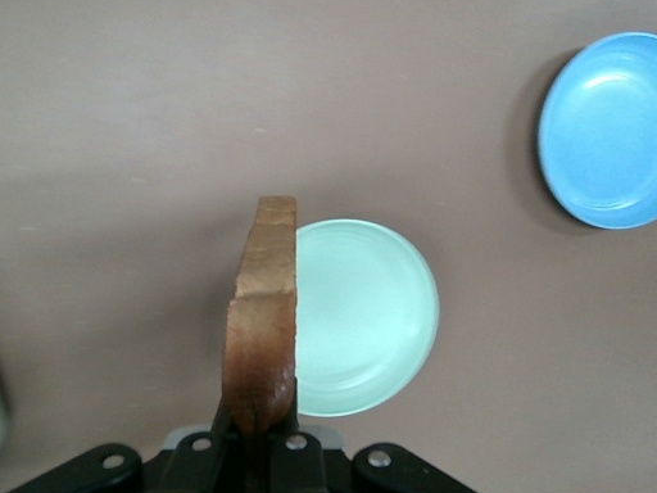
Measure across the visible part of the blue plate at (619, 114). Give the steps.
True size ≈ 19.6 cm
Opposite edges: (617, 35), (617, 227)
Size in the image = 227 − 35 = 192 px
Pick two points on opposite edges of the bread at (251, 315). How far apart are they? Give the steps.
True size ≈ 1.8 cm
Opposite edges: (227, 315), (293, 316)
Size in the image = √((293 − 227)² + (316 − 315)²) = 66 px
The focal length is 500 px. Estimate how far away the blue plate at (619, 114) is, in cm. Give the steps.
Distance from the camera = focal length × true size / size in the image = 500 × 19.6 / 192 = 51.0 cm
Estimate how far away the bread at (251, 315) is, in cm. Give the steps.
Distance from the camera = focal length × true size / size in the image = 500 × 1.8 / 66 = 13.6 cm
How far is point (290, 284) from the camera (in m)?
0.15
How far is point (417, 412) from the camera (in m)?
0.54
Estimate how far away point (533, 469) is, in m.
0.57
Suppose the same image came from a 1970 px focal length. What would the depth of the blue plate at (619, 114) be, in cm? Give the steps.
Distance from the camera = focal length × true size / size in the image = 1970 × 19.6 / 192 = 201.1 cm
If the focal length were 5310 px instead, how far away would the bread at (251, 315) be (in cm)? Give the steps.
Distance from the camera = focal length × true size / size in the image = 5310 × 1.8 / 66 = 144.8 cm
